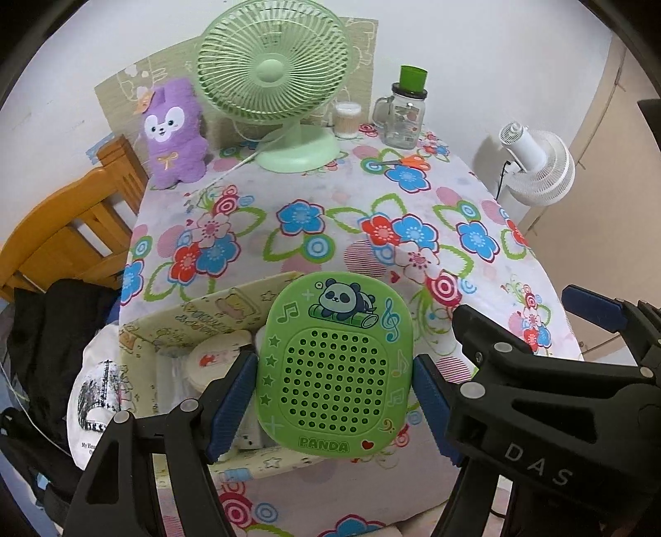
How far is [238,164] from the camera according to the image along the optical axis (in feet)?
1.435

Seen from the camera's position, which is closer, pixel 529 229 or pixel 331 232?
pixel 331 232

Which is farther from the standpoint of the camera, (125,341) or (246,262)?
(246,262)

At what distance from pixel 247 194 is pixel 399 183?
0.269m

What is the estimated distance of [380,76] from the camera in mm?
425

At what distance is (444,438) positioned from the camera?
66 mm

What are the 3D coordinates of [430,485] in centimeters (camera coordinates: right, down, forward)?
(11.0, 22.2, 20.6)

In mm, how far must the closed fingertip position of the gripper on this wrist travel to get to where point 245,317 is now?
139

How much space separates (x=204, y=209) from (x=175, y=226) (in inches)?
2.36

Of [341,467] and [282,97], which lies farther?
[282,97]

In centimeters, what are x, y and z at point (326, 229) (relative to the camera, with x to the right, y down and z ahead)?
(-0.9, -8.6, 36.3)

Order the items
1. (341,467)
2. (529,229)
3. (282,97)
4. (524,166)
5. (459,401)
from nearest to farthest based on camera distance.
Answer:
(459,401), (341,467), (282,97), (524,166), (529,229)

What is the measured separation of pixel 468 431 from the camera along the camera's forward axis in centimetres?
5.5

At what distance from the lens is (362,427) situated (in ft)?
0.336

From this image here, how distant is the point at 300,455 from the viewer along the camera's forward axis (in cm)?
15.0

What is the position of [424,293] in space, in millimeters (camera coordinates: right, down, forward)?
(120, 7, 316)

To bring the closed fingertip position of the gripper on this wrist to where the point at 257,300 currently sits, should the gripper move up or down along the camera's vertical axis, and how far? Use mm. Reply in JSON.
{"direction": "up", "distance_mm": 23}

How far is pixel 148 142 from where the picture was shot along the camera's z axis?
1.082 ft

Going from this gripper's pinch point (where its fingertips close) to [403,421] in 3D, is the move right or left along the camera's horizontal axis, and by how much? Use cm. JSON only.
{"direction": "right", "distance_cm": 3.3}

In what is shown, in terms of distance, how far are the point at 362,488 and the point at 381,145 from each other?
0.595m

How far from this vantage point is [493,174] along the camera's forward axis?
0.823m

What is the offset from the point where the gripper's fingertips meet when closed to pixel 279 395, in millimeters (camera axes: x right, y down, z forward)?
(-24, 14, -23)

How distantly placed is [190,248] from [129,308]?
139mm

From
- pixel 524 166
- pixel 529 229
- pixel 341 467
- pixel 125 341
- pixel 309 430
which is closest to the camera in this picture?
pixel 309 430

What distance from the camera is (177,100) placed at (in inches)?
11.93

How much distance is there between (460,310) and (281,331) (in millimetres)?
86

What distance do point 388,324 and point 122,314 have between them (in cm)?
39.6
